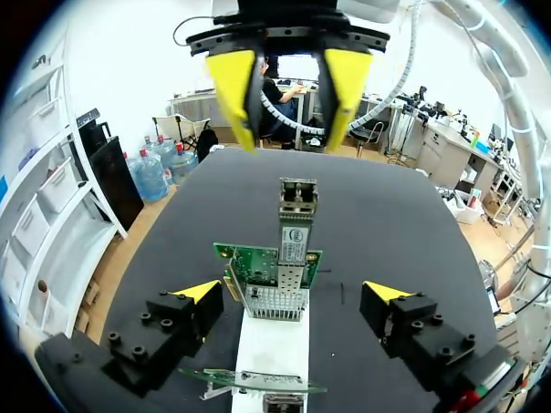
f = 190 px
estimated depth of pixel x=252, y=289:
14.1 centimeters
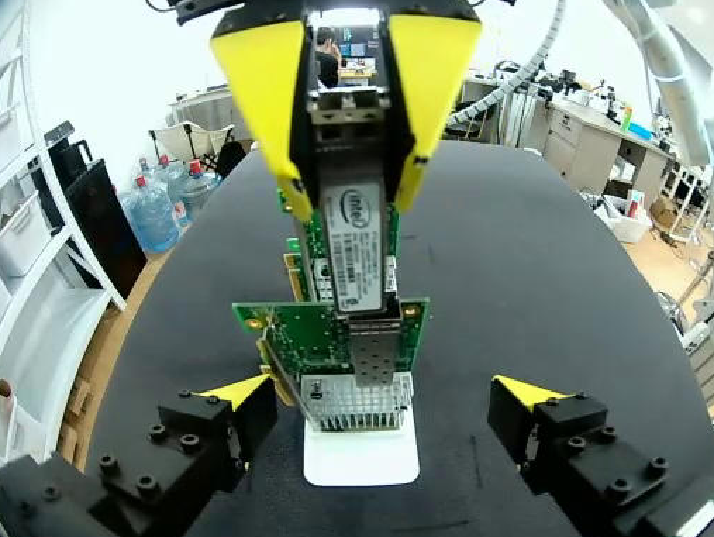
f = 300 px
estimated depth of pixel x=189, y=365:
23.5 centimeters
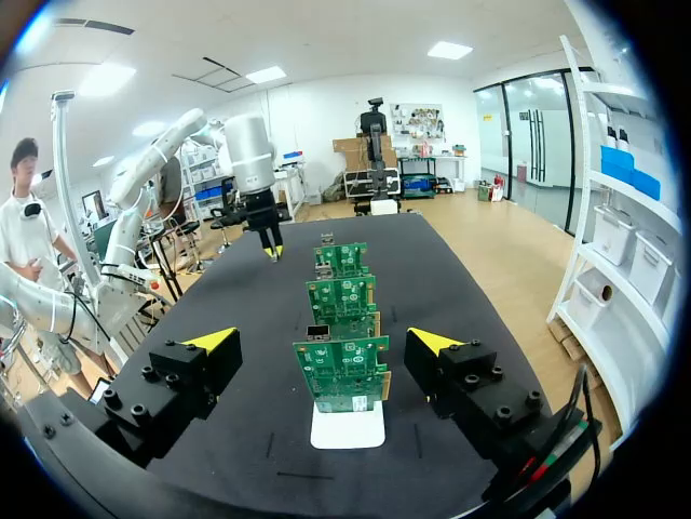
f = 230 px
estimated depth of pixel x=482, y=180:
387.5 centimeters
